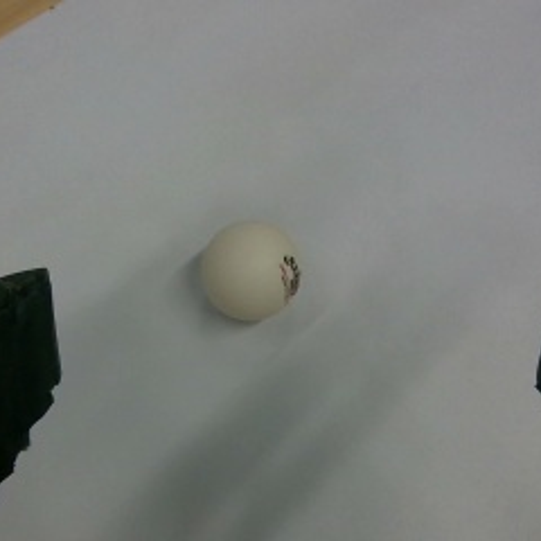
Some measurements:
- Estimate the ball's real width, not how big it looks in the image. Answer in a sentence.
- I'd say 39 millimeters.
